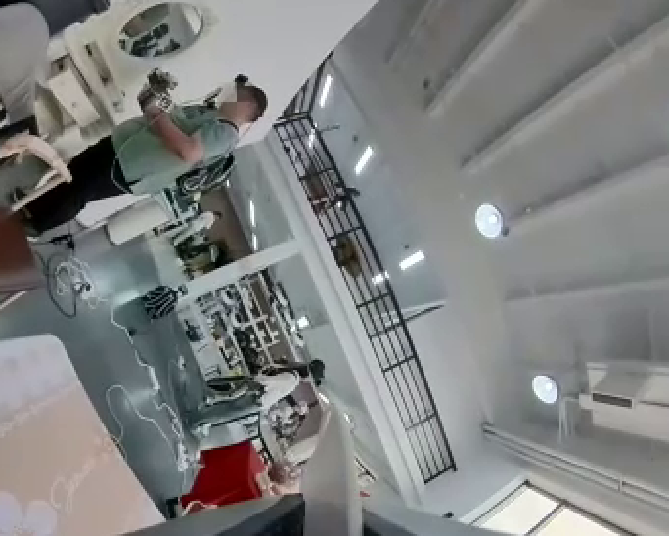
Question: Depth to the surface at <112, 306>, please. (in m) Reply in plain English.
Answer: Along the camera's viewing axis, the surface at <112, 306> is 2.17 m out.

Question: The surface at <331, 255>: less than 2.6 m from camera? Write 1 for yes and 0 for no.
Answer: 0

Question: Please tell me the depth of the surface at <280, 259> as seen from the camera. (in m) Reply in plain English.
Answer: The depth at the surface at <280, 259> is 4.87 m.

